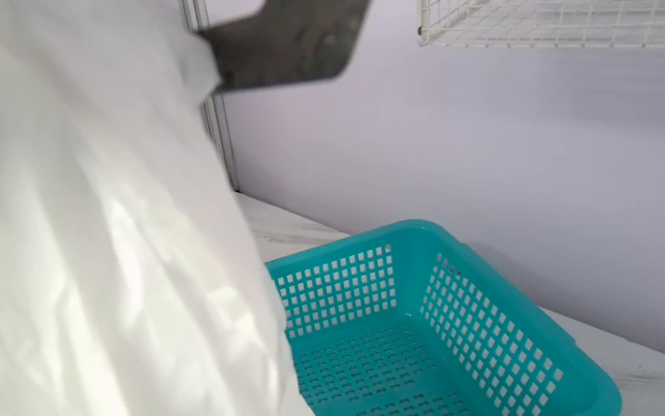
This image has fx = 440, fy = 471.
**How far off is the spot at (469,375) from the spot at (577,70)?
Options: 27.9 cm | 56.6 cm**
27.9 cm

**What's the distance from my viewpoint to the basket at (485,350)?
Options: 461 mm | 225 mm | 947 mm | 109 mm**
461 mm

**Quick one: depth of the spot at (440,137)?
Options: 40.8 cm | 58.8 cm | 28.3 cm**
58.8 cm

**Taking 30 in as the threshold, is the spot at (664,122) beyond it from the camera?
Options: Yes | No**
No

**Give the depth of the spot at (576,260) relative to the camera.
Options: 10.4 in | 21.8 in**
21.8 in

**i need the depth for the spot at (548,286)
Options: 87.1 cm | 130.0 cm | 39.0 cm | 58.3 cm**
58.3 cm

